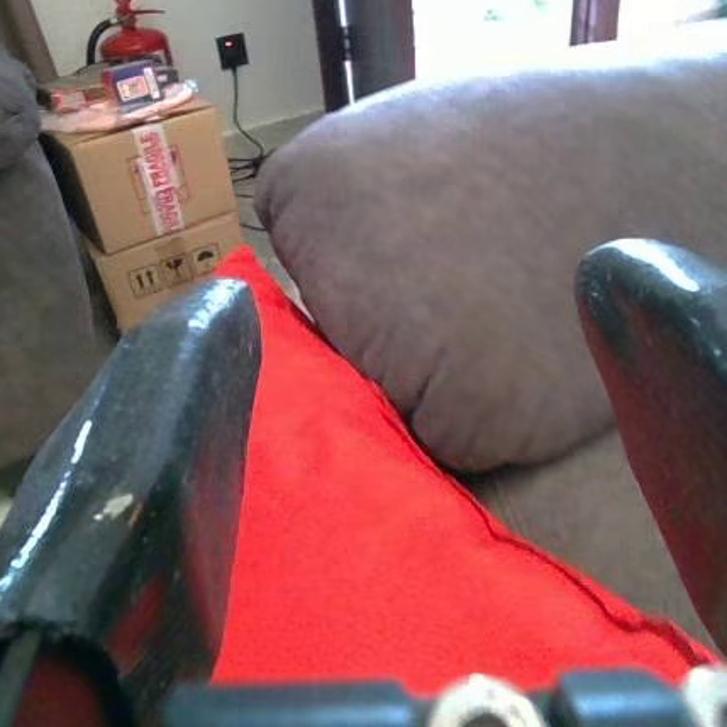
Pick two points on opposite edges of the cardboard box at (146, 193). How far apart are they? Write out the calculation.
Real size ≈ 16.4 cm
Endpoints: (131, 129), (156, 236)
Apparent size = sqrt((156 - 131)^2 + (236 - 129)^2) = 110 px
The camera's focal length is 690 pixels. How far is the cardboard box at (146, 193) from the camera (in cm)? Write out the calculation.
Distance from the camera = focal length * real size / apparent size = 690 * 16.4 / 110 = 102.9 cm
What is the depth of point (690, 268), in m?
0.080
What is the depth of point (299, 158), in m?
0.426
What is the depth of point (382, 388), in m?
0.358
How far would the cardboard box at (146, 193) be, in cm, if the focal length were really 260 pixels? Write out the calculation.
Distance from the camera = focal length * real size / apparent size = 260 * 16.4 / 110 = 38.8 cm
